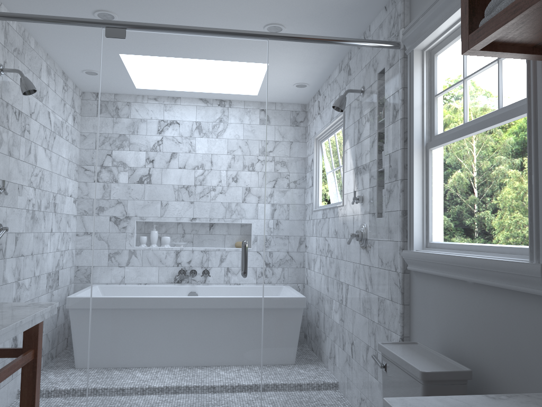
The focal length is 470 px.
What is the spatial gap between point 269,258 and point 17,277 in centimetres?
307

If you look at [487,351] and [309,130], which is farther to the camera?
[309,130]

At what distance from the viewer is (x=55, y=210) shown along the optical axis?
5.88 m

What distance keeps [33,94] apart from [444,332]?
5.91 m

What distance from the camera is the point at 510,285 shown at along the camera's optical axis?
5.16 feet

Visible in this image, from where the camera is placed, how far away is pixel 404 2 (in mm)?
2506

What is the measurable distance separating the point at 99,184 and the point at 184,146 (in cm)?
134

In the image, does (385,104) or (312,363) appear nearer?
(312,363)

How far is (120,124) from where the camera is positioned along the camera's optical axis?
7.04 metres

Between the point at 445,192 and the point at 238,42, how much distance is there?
8.59m

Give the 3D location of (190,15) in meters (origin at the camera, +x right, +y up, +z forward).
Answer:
(-0.50, 1.17, 2.92)

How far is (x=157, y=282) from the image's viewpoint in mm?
6072

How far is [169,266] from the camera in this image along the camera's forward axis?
617 cm

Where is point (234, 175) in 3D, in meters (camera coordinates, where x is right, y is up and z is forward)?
(-0.54, 0.41, 6.92)

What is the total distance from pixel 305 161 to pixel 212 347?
333 cm

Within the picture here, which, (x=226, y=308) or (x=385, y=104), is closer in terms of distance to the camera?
(x=226, y=308)

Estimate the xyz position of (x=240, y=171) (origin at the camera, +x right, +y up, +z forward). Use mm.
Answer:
(-460, 476, 6973)

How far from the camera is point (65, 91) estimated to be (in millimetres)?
6744

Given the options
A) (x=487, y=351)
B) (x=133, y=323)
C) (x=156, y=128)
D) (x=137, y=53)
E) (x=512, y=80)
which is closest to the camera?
(x=487, y=351)

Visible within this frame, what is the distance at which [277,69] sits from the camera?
7.03m

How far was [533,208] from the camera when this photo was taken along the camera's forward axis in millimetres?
1481

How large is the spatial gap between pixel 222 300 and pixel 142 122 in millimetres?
3213

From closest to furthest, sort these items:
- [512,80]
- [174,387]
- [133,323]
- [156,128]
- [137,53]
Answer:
[174,387] → [133,323] → [137,53] → [156,128] → [512,80]
